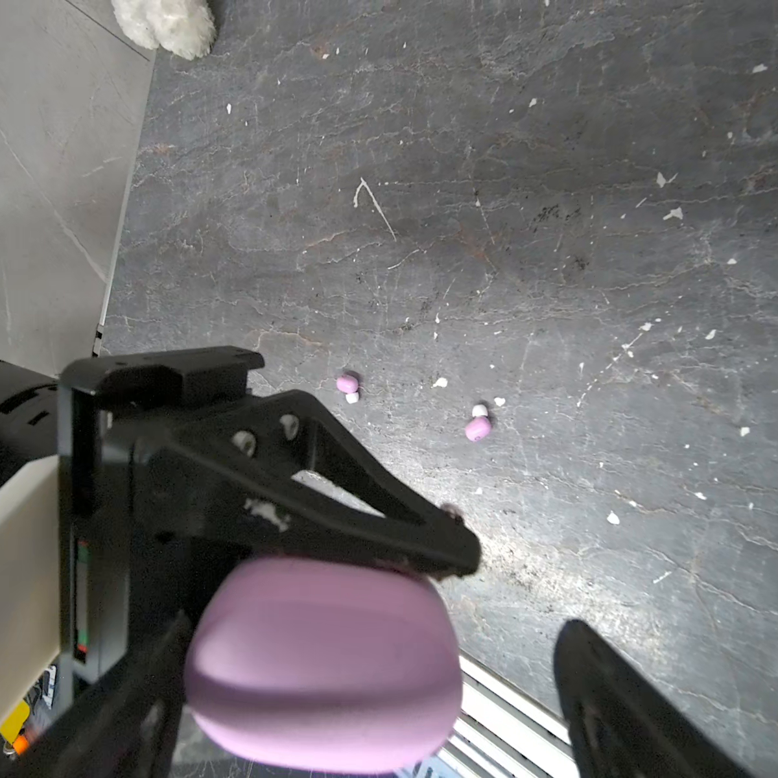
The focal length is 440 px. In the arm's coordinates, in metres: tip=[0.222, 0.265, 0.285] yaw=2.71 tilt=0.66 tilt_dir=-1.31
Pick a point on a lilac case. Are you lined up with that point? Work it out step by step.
Lilac case: at (319, 660)
Spot straight below the gripper: (383, 638)
Gap right in the picture ≈ -0.010 m
Gap up in the picture ≈ -0.002 m
Picture right, in the arm's axes = (cos(yaw), sin(yaw)) = (cos(2.71), sin(2.71)) = (-0.908, 0.418)
Picture up, in the arm's axes = (-sin(yaw), cos(yaw)) = (-0.418, -0.908)
Move = gap right · picture right + gap up · picture up = -0.010 · (-0.908, 0.418) + (-0.002) · (-0.418, -0.908) = (0.010, -0.002) m
New position = tip + move = (0.222, 0.265) + (0.010, -0.002) = (0.232, 0.263) m
Distance to move = √(0.010² + (-0.002)²) = 0.010 m
Lined up (within 0.02 m)? 0.010 < 0.02, so yes
